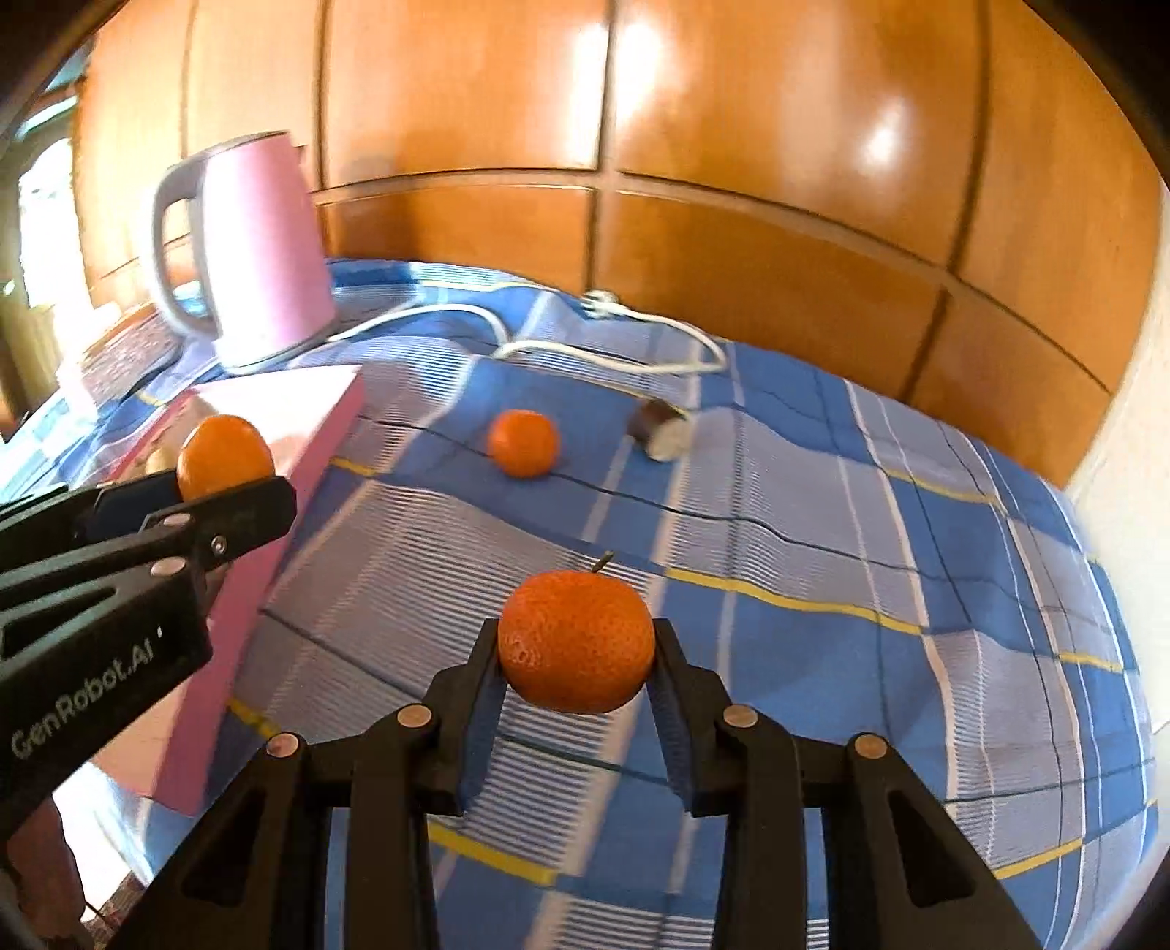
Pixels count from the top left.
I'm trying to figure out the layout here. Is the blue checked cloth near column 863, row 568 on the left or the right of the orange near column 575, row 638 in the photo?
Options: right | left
right
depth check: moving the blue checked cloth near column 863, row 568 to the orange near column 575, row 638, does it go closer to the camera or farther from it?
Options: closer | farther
closer
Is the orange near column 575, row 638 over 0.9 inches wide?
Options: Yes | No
Yes
